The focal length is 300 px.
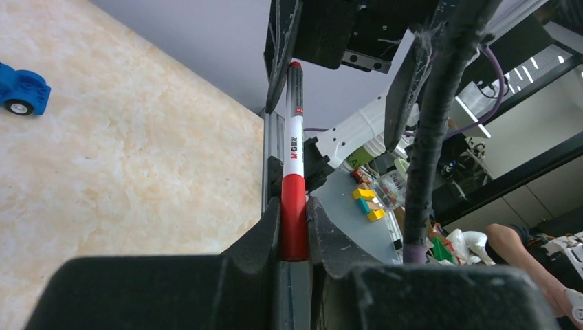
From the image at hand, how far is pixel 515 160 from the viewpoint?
13.713 ft

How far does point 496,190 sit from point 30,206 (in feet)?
16.183

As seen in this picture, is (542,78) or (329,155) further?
(542,78)

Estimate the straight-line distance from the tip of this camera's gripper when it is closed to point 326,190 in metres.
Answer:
0.701

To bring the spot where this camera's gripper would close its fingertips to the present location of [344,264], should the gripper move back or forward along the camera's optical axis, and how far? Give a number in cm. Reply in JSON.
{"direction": "back", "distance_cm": 7.6}

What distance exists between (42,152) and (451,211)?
457.7cm

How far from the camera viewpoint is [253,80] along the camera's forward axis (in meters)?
0.824

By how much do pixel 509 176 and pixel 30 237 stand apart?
501.3 centimetres

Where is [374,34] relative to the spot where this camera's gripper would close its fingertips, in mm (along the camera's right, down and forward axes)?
(60, -119, 77)

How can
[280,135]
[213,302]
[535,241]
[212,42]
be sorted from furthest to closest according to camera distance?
[535,241] > [280,135] > [212,42] > [213,302]

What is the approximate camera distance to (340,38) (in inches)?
8.63

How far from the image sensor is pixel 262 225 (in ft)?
0.340

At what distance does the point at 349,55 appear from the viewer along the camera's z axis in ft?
0.772

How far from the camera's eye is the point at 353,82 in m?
0.856

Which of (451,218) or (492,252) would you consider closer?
(492,252)

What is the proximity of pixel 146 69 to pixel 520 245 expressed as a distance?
1204 millimetres

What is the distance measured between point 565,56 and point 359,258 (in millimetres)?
5276

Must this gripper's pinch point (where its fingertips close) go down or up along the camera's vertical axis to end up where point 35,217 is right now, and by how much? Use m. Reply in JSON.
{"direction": "down", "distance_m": 0.039}

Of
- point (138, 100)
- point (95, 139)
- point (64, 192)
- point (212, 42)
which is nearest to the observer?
point (64, 192)

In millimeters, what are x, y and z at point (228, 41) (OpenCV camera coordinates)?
(-170, -310, 743)

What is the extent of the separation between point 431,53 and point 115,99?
1.678 feet

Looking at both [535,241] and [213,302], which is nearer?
[213,302]

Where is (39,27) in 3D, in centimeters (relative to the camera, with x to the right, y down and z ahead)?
(-42.1, -22.6, 48.2)

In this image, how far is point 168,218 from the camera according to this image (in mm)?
442

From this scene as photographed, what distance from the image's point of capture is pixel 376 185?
1044 mm

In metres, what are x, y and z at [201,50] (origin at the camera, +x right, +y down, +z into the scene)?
(-0.241, -0.292, 0.753)

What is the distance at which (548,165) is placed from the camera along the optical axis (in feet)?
12.799
